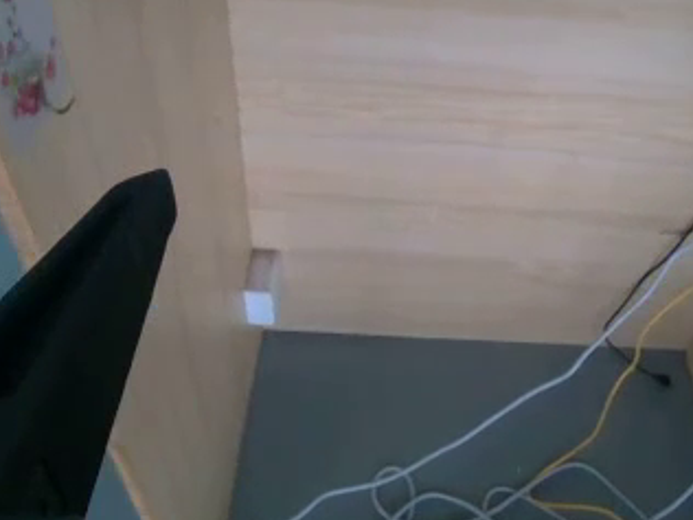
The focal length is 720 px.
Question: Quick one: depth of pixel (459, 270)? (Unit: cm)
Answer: 109.4 cm.

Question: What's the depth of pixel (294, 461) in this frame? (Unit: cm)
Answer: 108.9 cm.

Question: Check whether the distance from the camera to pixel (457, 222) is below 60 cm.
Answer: No.

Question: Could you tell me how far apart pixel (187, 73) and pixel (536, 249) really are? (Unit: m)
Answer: 0.590 m.

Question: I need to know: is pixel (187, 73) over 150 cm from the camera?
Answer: No.

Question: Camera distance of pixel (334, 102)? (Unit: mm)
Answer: 876 mm.

